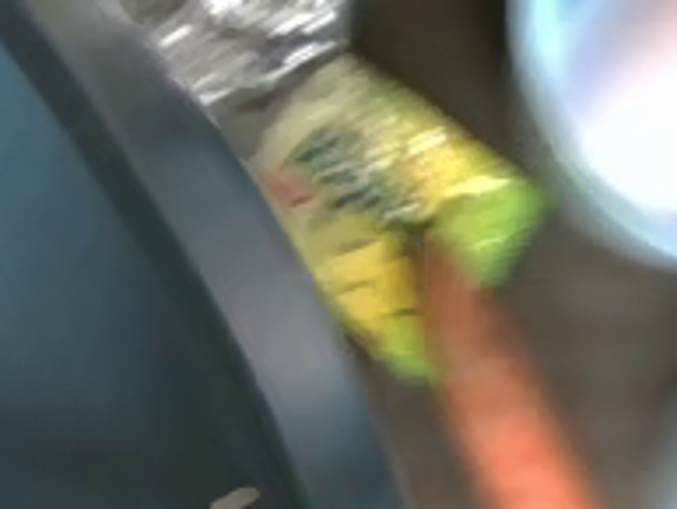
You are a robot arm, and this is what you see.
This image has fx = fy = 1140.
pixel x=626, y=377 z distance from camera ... 28.6 cm
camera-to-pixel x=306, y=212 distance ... 27.4 cm
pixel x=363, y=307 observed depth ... 27.4 cm
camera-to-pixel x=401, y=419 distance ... 27.7 cm
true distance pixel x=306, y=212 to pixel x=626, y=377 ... 9.2 cm
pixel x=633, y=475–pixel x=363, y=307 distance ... 8.1 cm
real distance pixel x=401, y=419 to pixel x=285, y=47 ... 9.2 cm
